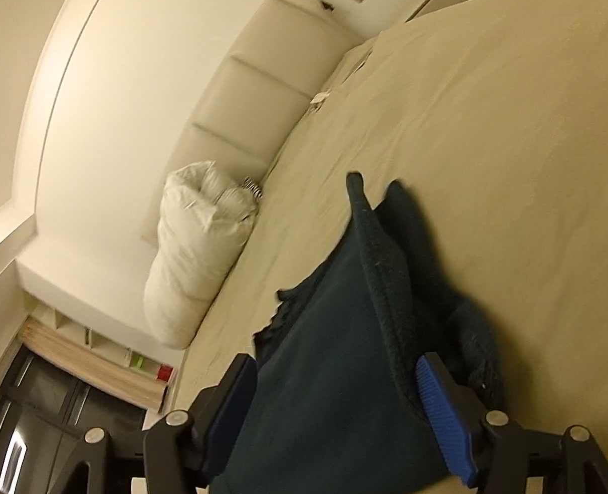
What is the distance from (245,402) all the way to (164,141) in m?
2.13

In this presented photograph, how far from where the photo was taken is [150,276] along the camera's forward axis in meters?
1.48

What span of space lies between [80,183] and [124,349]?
1.54 metres

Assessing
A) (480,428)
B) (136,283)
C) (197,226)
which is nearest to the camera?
(480,428)

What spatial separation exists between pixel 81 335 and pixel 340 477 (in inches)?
123.67

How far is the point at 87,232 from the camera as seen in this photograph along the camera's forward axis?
213.8 centimetres

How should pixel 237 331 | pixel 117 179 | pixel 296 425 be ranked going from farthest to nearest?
pixel 117 179
pixel 237 331
pixel 296 425

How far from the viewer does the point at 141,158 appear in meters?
1.89

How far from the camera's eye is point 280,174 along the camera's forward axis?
4.114ft

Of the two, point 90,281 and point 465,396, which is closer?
point 465,396

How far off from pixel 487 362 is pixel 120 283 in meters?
2.79

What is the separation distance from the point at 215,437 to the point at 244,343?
0.54m

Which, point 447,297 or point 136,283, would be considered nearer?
point 447,297

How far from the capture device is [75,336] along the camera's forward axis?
2285mm

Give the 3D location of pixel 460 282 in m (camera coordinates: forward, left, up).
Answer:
(0.159, -0.089, -0.019)

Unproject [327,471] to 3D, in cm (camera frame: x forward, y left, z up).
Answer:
(16.2, -1.2, -14.6)

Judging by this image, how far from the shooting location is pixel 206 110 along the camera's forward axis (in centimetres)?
166.1

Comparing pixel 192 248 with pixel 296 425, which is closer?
pixel 296 425

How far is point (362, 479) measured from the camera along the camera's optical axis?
0.449ft

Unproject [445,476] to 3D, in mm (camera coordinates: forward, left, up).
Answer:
(100, -63, -104)

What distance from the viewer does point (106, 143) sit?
5.958ft

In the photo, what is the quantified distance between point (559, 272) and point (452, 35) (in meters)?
0.41

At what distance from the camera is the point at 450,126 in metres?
0.25
